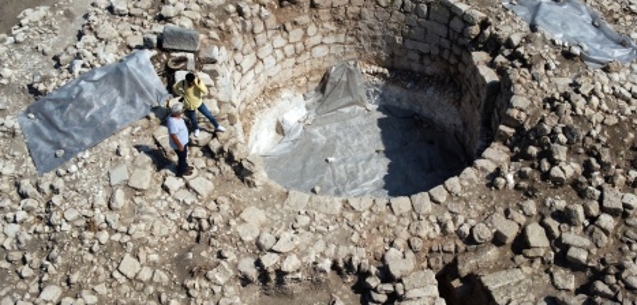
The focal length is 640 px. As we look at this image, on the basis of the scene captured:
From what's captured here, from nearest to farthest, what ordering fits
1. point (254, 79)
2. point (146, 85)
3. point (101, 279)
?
point (101, 279) < point (146, 85) < point (254, 79)

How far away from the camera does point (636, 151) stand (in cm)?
803

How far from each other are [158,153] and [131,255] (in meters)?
1.47

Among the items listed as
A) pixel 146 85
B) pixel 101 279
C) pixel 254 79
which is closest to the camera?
pixel 101 279

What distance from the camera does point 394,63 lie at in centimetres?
1119

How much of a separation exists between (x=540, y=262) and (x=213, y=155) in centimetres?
424

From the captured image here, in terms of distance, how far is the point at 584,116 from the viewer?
8.25 metres

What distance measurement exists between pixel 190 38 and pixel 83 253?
132 inches

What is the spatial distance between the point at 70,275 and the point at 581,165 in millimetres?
6247

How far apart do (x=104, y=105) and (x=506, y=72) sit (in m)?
5.53

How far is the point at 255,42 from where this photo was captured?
10.3 metres

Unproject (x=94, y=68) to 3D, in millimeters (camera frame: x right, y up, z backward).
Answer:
(-3081, 1160, -8930)

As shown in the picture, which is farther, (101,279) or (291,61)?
(291,61)

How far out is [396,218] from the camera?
302 inches

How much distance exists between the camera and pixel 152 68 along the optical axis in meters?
8.81

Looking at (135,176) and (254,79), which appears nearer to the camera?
(135,176)

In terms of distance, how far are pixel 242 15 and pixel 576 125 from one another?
5.22 metres

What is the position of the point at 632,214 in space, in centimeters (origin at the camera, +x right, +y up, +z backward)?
(375, -74, -754)

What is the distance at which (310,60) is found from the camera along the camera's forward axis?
1102cm

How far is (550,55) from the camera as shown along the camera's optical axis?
9.01 meters

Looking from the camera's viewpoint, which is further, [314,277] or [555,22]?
[555,22]

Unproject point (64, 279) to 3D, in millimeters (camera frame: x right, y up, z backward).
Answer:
(-2845, -1430, -7330)

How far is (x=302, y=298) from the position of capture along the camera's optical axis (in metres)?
7.38
